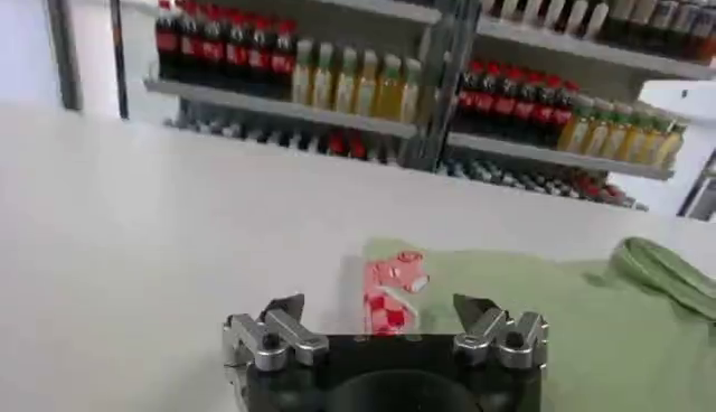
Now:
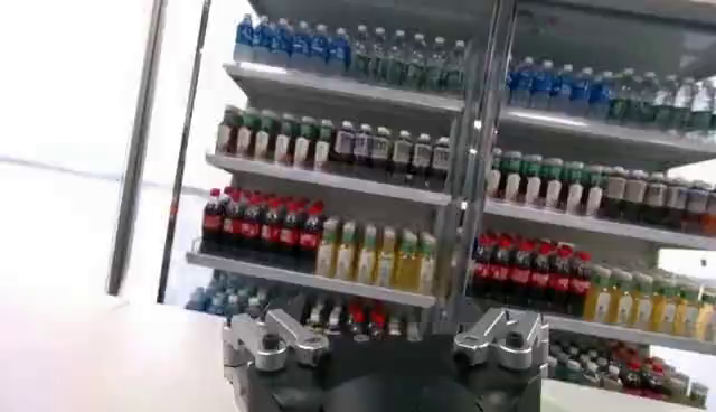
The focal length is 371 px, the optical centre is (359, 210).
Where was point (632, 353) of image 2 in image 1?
[593, 180]
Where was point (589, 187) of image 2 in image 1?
[594, 4]
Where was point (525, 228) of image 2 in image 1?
[515, 53]
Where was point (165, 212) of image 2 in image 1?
[107, 32]
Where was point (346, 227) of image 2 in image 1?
[322, 50]
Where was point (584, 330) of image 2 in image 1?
[552, 159]
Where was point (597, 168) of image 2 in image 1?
out of view
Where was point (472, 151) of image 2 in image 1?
out of view
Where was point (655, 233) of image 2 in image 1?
[649, 60]
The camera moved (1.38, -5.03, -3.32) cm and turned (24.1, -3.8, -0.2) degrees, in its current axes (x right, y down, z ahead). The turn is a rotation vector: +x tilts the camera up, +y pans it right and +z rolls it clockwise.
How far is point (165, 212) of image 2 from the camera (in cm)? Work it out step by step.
In image 1: (107, 32)
Lens distortion: small
Without the rotation = (107, 32) rotated by (-24.1, 3.8, 0.2) degrees = (164, 203)
Disparity in y = 203 − 212 = -9 px, too small to triangulate
Depth by eye ≈ 197.1 cm
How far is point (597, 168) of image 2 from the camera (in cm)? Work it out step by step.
In image 1: out of view, so can't triangulate
Depth by eye ≈ 134.4 cm
